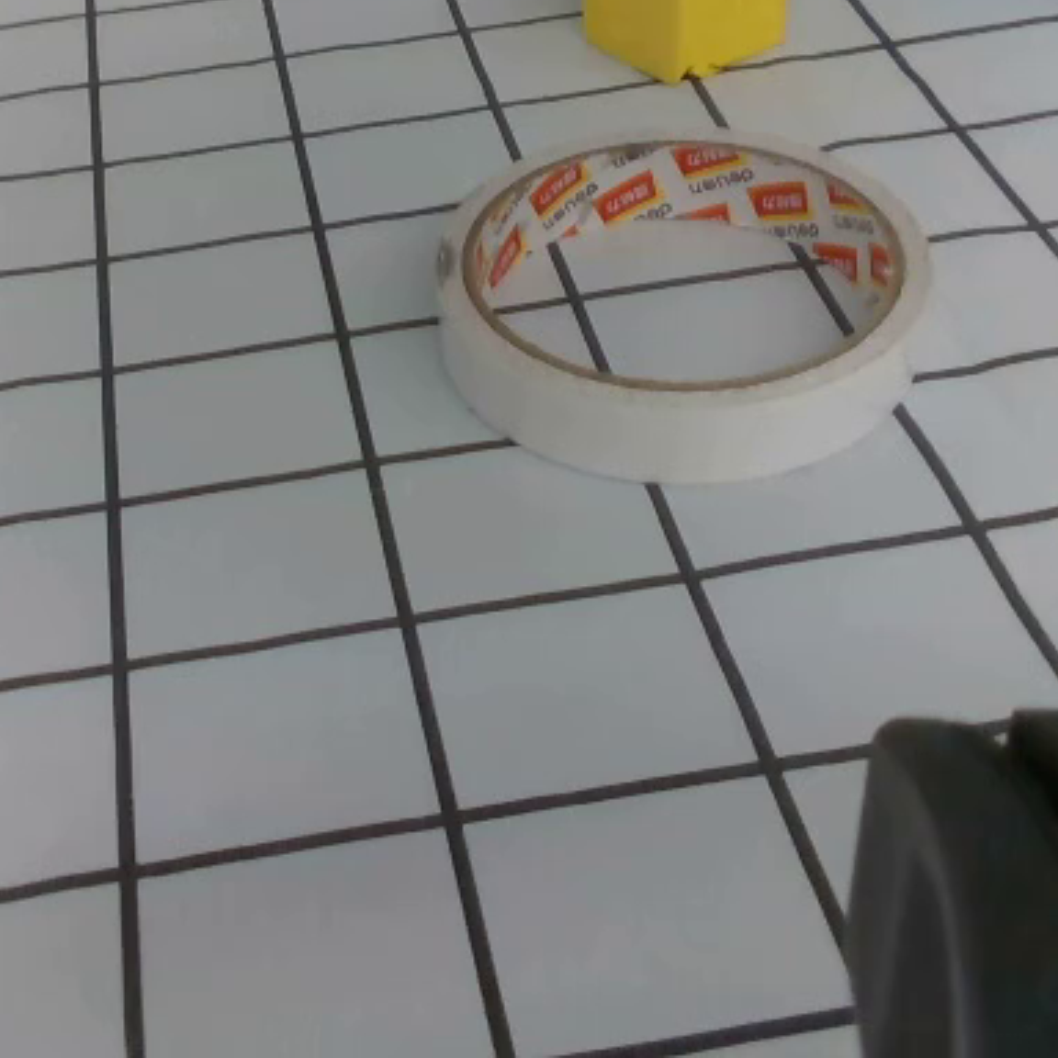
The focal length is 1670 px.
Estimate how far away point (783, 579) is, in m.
0.28
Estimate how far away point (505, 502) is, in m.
0.30
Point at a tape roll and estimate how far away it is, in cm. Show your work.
Location: (615, 425)
Endpoints: (442, 305), (921, 305)
Size in pixels = 921 − 442 = 479 px
True size ≈ 8.8 cm
Depth = focal length × true size ÷ size in pixels = 1670 × 8.8 ÷ 479 = 30.7 cm
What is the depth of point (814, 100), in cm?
40.3
